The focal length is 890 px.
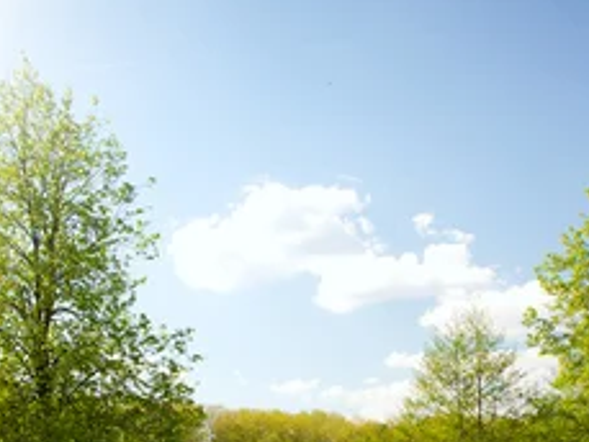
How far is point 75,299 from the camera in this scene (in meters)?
26.8

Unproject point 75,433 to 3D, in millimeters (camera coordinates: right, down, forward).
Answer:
(-6241, 6057, 24616)

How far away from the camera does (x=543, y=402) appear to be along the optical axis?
116 feet

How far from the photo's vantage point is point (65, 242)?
89.5 ft

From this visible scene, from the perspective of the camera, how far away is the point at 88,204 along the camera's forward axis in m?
28.3

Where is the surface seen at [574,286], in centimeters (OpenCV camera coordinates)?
(1106, 266, 3514)

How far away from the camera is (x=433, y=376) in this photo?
4443 cm

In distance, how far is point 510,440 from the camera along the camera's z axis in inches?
1678

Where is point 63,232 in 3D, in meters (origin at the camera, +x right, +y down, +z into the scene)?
(-7.29, 0.42, 27.97)

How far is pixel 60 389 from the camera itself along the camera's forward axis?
1027 inches

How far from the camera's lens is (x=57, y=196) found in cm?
2819

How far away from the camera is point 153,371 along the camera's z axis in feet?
89.4
